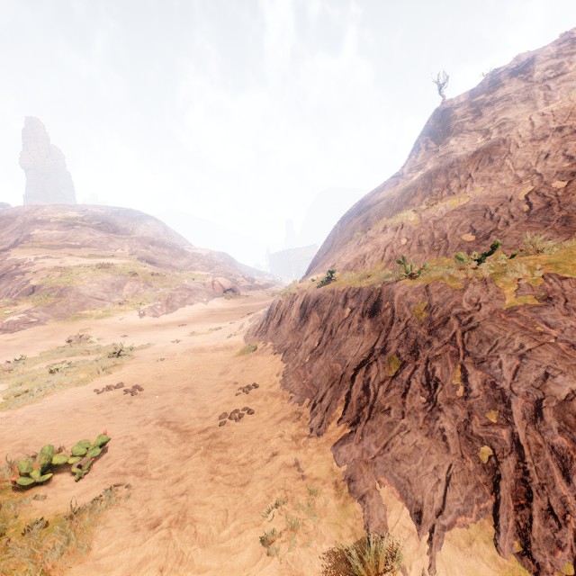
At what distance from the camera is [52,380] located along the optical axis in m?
9.98

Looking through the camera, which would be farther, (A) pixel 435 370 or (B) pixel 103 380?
(B) pixel 103 380

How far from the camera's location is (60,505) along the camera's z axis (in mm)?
4145

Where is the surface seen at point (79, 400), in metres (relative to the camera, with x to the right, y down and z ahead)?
(-6.01, 3.23, 8.31)

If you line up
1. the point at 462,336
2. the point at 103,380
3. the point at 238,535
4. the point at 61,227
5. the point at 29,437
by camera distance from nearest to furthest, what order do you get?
the point at 238,535 → the point at 462,336 → the point at 29,437 → the point at 103,380 → the point at 61,227

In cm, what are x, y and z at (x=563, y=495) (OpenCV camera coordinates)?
(249, 188, 260)

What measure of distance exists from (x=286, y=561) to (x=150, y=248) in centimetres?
6158

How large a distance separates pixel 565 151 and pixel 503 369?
9.26 metres

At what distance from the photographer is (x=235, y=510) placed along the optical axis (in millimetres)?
3684

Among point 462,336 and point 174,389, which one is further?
point 174,389

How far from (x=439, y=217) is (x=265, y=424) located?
30.3ft

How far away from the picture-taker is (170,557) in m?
3.18

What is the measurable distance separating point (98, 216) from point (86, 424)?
70.7m

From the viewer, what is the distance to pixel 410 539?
277cm

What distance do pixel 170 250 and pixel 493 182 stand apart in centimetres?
5871

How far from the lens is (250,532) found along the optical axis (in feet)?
10.8

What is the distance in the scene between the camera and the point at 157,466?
481 centimetres

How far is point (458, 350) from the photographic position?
416 cm

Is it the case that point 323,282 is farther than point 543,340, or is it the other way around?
point 323,282

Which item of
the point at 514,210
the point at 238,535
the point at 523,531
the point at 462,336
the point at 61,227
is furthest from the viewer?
the point at 61,227

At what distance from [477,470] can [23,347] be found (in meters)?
23.5

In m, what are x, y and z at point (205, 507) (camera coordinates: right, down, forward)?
(-1.09, 2.90, 3.80)

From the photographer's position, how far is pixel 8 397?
29.9 feet
